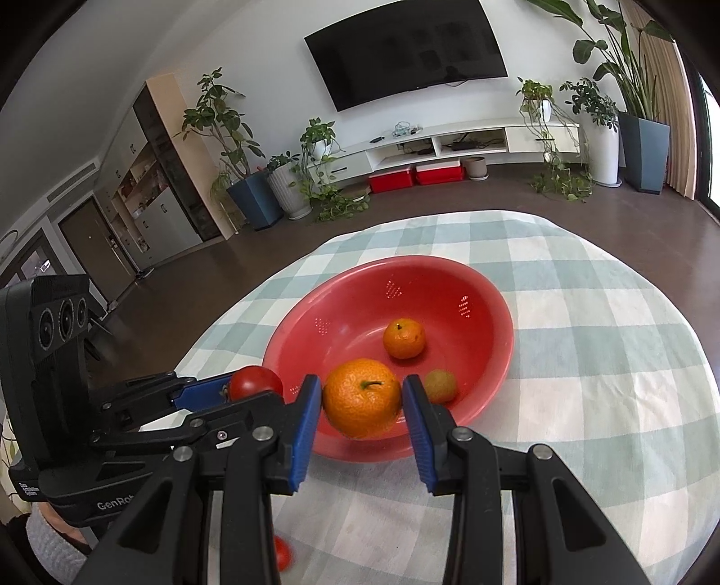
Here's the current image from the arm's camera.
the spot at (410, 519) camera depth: 5.5 inches
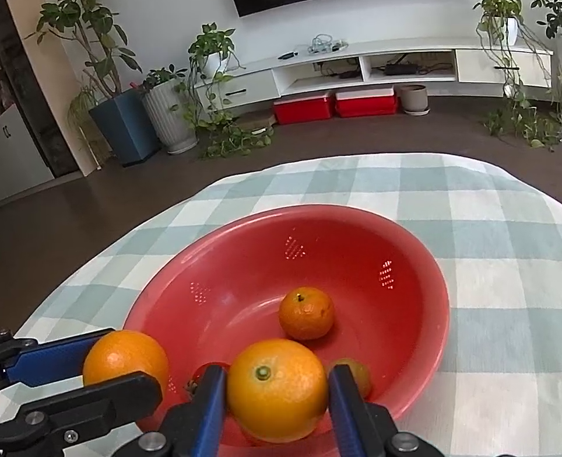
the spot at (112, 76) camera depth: 88.2 inches
